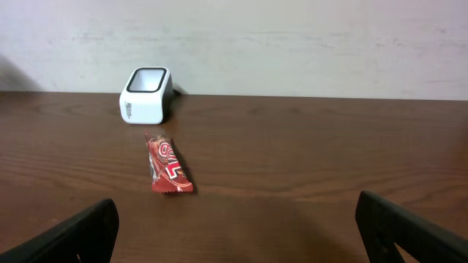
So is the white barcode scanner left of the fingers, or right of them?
Left.
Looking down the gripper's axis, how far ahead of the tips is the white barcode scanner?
14.7 in.
